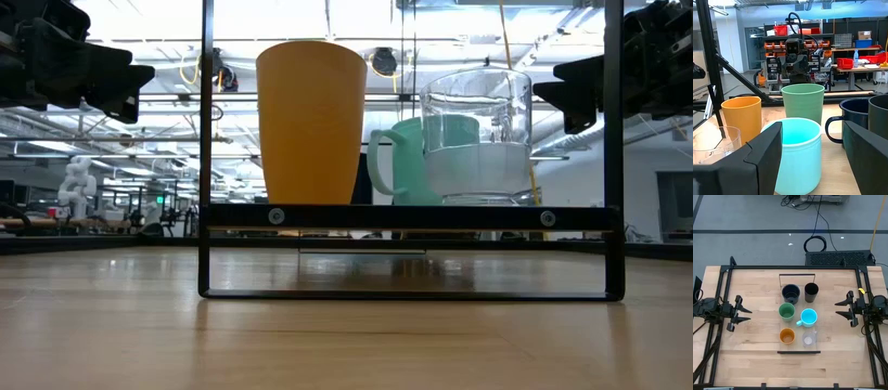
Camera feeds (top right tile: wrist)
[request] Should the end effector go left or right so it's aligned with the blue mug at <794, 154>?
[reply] Left, no doubt.
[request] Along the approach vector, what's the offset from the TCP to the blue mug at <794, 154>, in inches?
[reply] It's 3.1 in.
